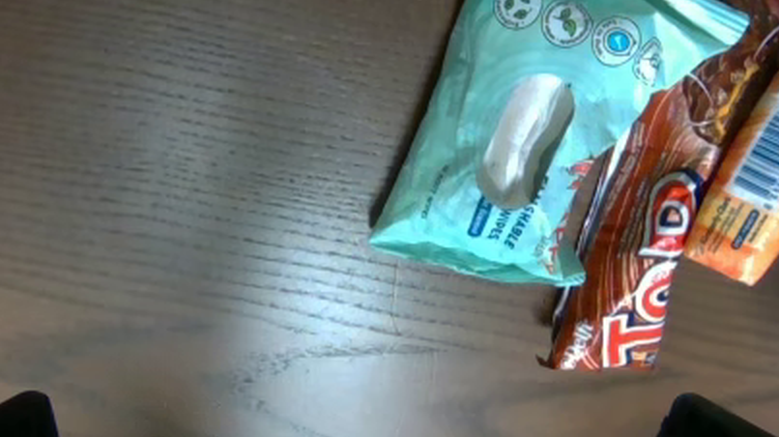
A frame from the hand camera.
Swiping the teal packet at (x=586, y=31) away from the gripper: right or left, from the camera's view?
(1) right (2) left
(1)
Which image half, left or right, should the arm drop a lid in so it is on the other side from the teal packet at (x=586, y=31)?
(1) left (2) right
(1)
